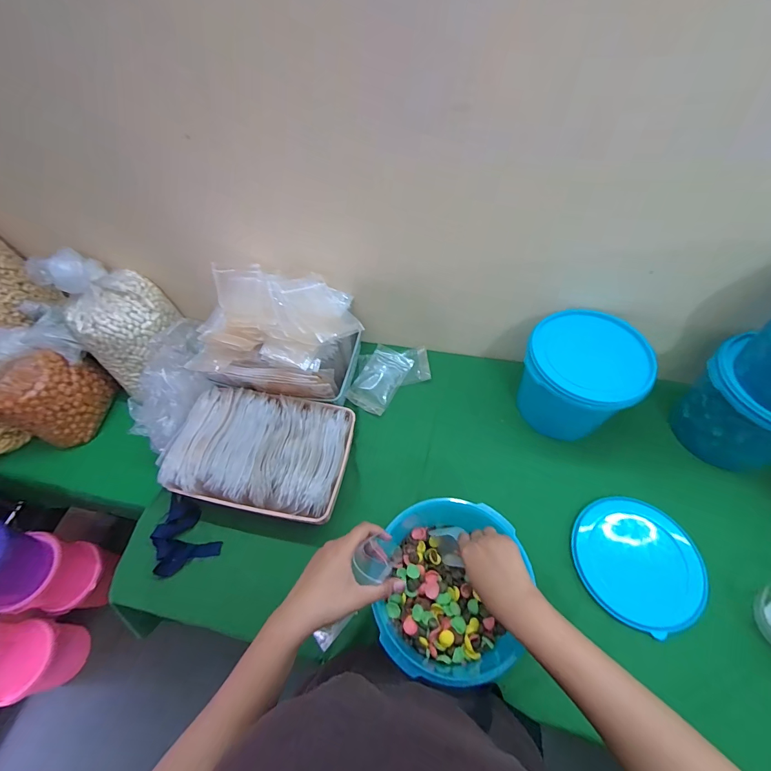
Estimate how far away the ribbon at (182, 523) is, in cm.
69.5
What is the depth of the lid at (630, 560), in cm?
61.4
